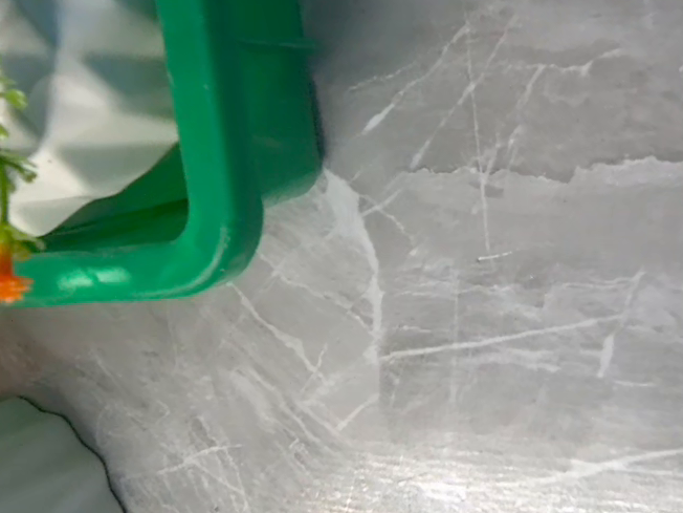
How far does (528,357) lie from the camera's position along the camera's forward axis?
0.616ft

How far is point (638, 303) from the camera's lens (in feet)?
0.558

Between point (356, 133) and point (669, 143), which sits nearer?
point (669, 143)

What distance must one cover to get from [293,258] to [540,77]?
0.090 metres

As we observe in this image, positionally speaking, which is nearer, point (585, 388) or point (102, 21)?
point (102, 21)

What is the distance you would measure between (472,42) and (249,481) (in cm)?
15.0

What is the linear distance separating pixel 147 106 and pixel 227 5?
0.031 metres

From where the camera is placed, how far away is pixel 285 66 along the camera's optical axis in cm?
18.8

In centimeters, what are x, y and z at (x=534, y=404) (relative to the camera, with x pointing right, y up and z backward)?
(5.4, -3.8, -18.9)

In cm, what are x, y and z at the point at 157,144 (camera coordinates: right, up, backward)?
(-4.1, 2.5, -17.3)

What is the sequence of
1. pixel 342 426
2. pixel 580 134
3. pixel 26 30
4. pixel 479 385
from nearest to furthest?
1. pixel 26 30
2. pixel 580 134
3. pixel 479 385
4. pixel 342 426

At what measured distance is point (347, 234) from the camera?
208 mm

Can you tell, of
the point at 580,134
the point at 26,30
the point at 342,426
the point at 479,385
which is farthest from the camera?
the point at 342,426

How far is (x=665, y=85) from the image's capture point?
0.157 m

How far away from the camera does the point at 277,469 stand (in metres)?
0.237

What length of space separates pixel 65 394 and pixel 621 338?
0.200 m

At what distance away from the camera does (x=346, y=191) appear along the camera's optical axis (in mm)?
206

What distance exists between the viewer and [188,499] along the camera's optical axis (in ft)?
0.847

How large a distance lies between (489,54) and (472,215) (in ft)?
0.132

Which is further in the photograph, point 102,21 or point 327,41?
point 327,41

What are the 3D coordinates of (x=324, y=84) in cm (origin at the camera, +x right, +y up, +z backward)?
(-0.3, 4.6, -20.3)

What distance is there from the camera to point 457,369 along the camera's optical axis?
0.199 metres
